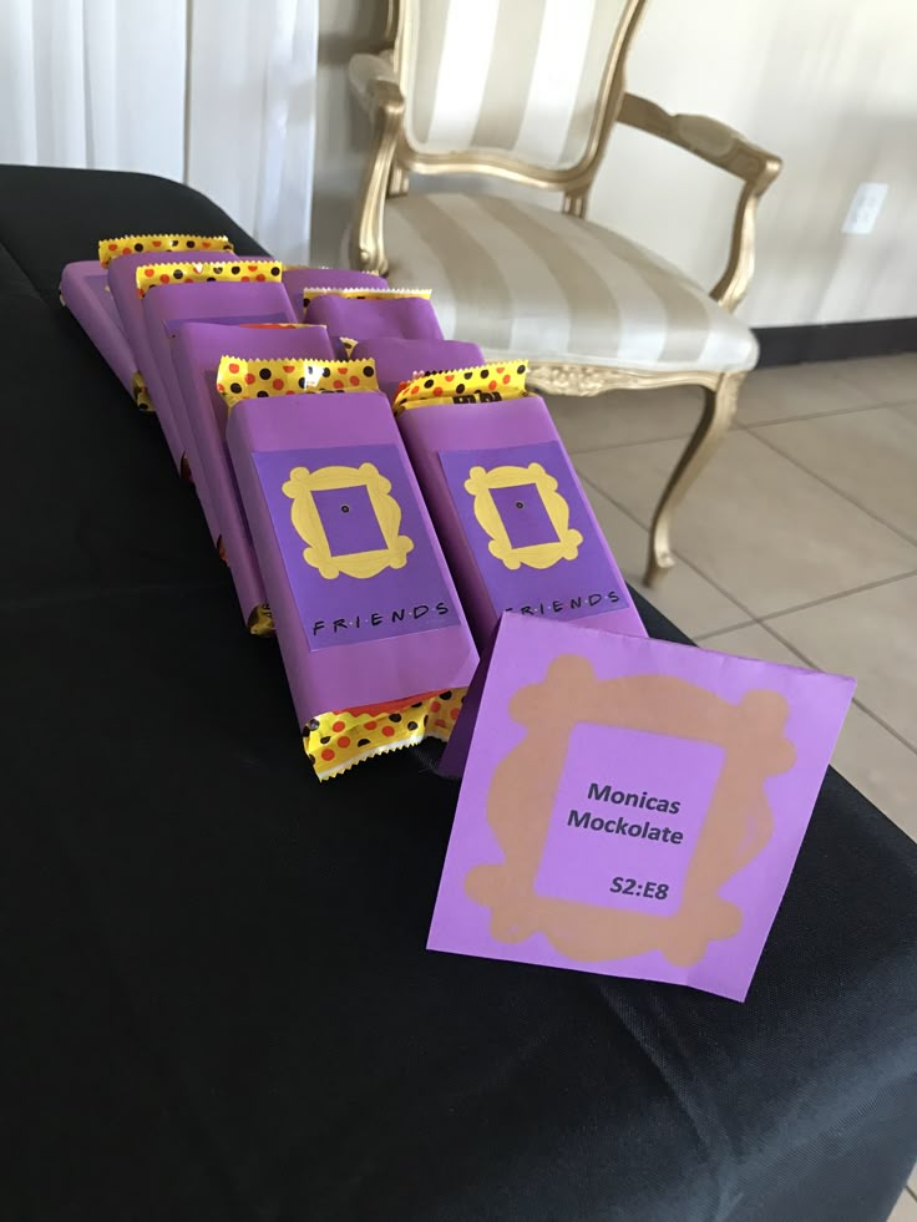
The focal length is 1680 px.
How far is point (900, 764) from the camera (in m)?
2.364
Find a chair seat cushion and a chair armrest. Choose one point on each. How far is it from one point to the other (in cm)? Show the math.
Chair seat cushion: pixel (555, 287), depth ≈ 231.5 cm
Chair armrest: pixel (379, 160), depth ≈ 225.3 cm
Gap across the image ≈ 28.6 cm
Depth gap = 231.5 − 225.3 = 6.2 cm
Distance = √(gap across the image² + depth gap²) = √(28.6² + 6.2²) = 29.3 cm
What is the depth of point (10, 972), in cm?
118.2
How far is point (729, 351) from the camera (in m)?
2.434
